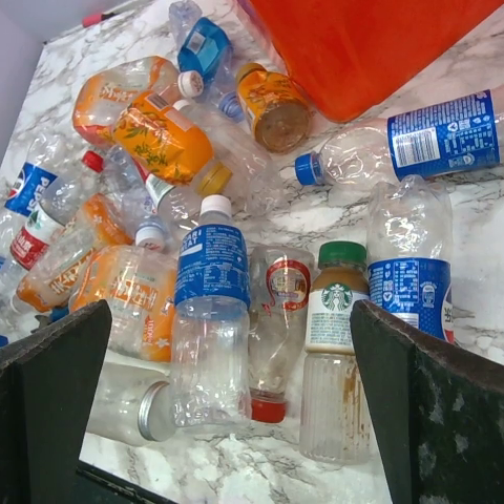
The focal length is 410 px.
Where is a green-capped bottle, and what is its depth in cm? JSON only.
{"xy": [334, 347], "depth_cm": 31.2}
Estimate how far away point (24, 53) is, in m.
0.877
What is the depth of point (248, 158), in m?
0.398
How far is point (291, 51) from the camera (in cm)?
34.1
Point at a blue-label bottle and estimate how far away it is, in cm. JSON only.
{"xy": [210, 315], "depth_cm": 33.9}
